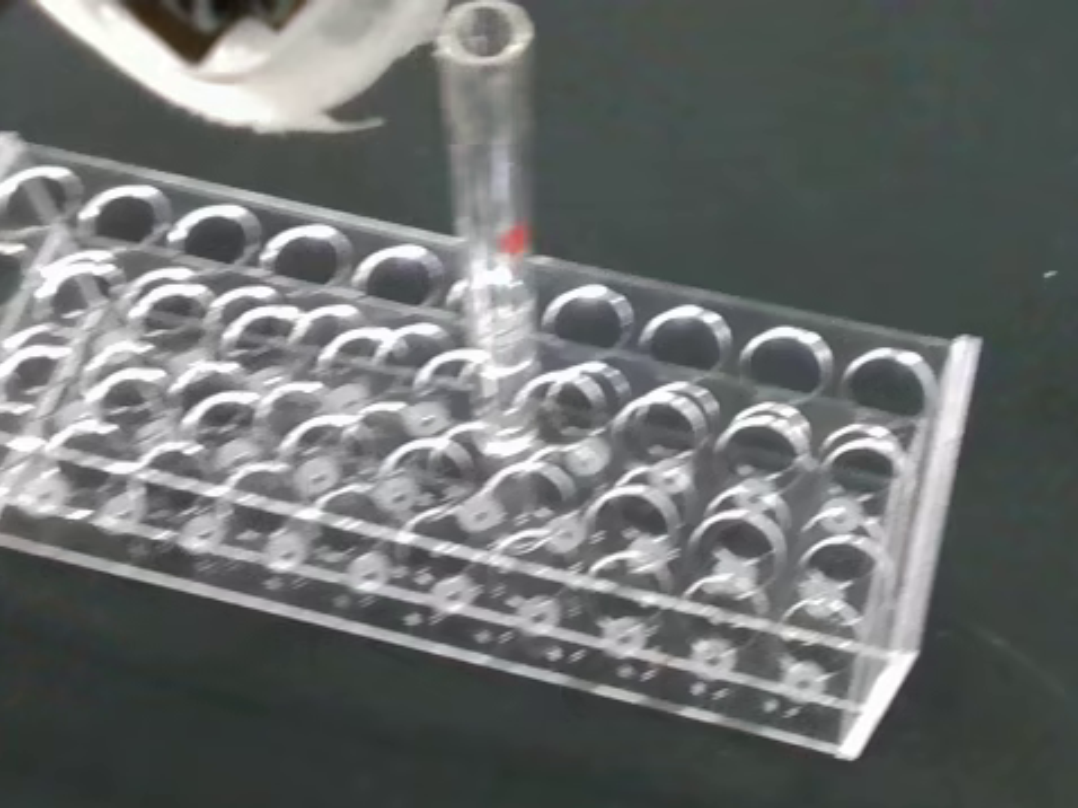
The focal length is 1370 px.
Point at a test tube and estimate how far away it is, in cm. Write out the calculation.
Pixel: (492, 208)
Opposite edges: (454, 196), (528, 196)
Apparent size = 528 − 454 = 74 px
True size ≈ 1.6 cm
Depth = focal length × true size ÷ apparent size = 1370 × 1.6 ÷ 74 = 29.6 cm
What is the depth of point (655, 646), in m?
0.365
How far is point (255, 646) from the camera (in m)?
0.370
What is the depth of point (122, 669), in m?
0.368
